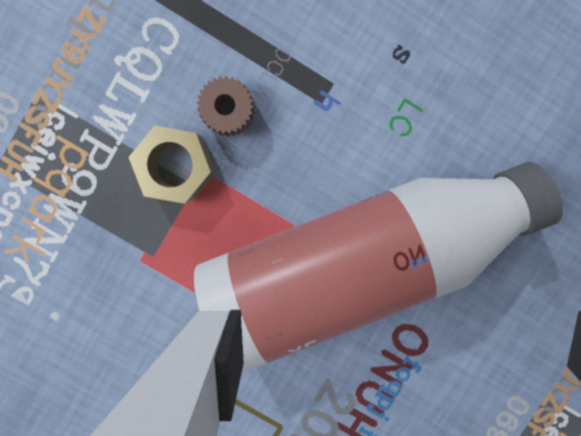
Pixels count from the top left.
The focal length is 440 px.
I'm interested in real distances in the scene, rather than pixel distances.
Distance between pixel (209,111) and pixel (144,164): 3.8cm
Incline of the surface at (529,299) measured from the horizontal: 0°
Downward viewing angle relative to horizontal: 84°
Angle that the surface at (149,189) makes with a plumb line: 90°
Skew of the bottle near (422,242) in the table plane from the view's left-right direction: 21°
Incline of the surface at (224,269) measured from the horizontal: 59°
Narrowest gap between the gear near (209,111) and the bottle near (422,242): 4.9cm
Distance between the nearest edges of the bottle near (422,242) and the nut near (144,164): 2.8cm
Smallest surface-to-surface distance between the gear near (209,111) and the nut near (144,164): 0.6cm
